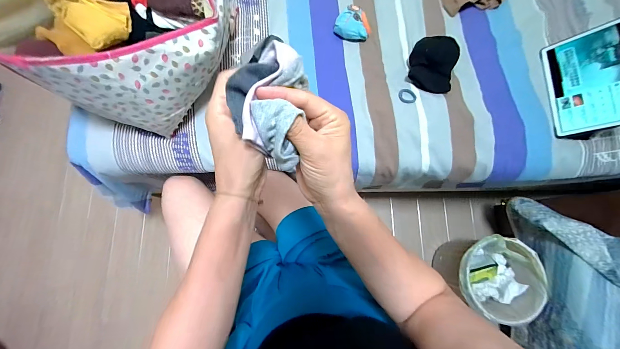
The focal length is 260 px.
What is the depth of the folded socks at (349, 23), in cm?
64.5
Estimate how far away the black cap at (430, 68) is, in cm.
62.8
